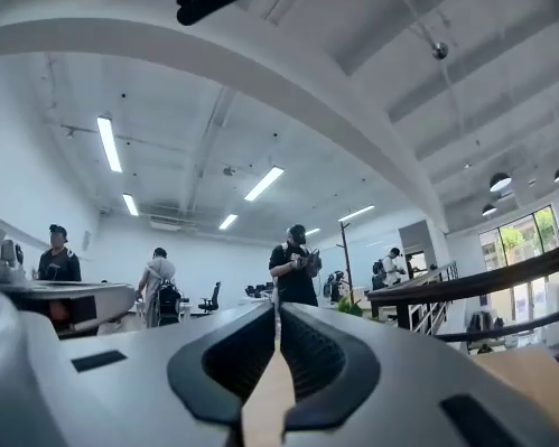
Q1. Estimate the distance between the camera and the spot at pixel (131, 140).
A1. 2.21 m

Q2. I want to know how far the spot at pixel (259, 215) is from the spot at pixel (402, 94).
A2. 5.12 m

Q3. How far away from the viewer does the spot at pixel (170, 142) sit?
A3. 2.49 m

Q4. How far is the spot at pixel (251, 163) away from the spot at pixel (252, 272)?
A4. 4.26 m

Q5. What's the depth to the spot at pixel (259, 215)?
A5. 5.92 m

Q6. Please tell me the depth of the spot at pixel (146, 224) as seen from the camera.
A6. 4.58 m

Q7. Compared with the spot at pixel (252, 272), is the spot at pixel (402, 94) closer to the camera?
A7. yes

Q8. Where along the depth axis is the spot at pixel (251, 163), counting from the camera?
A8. 3.41 m

